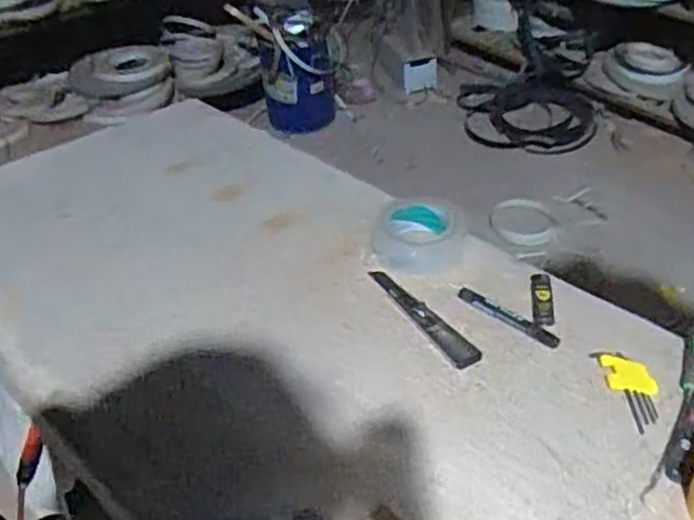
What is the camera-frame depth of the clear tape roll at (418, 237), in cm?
91.0
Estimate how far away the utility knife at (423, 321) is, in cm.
82.1
